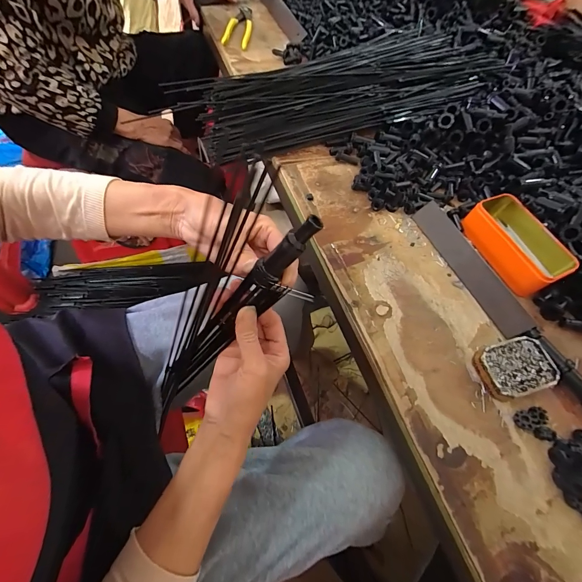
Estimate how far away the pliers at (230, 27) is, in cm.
69.5
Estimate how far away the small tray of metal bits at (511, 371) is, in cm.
37.2
